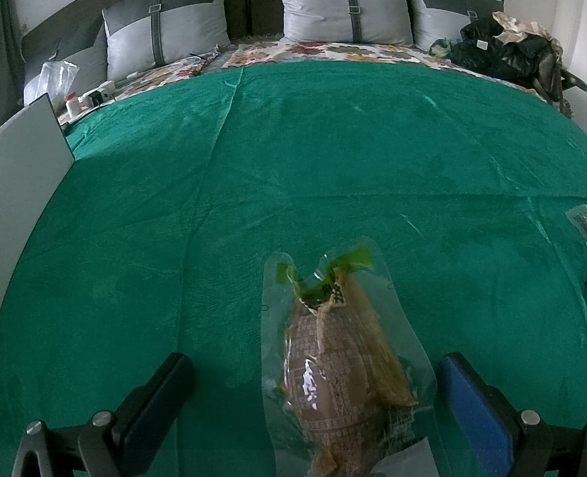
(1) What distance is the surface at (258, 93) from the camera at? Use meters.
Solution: 0.307 m
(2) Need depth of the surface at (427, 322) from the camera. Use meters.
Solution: 0.109 m
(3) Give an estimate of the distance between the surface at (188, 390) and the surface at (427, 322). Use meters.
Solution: 0.102 m
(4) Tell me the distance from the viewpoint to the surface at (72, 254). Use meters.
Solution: 0.154 m
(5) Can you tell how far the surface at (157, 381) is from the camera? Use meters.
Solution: 0.080 m
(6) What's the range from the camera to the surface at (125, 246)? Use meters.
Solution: 0.153 m
